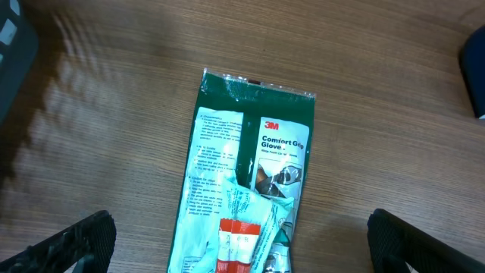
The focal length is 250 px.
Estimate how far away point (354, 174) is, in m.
0.296
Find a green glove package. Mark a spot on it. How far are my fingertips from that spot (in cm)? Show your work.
Where the fingertips would meet: pixel (241, 224), depth: about 9.5 cm
Green glove package: pixel (248, 155), depth: about 26.7 cm
Ahead = object depth - fingertip depth = 26.7 - 9.5 = 17.2 cm
Right of the fingertips: about 0.5 cm
Down from the fingertips: about -1.4 cm
Total distance = sqrt(ahead^2 + right^2 + down^2) = sqrt(17.2^2 + 0.5^2 + (-1.4)^2) = 17.3 cm
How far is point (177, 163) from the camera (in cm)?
26.9
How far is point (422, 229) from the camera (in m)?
0.297
